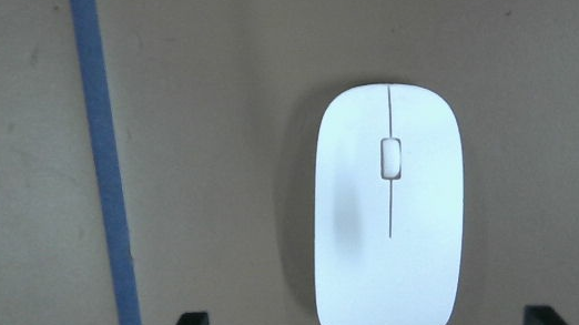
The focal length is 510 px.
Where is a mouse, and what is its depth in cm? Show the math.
Pixel: (387, 234)
Opposite edges: (314, 214), (461, 214)
Size in the image = 461 − 314 = 147 px
Physical size ≈ 5.9 cm
Depth = focal length × physical size ÷ size in the image = 510 × 5.9 ÷ 147 = 20.5 cm
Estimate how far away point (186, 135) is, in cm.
21.3
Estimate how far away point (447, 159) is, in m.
0.201
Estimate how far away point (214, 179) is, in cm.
21.7
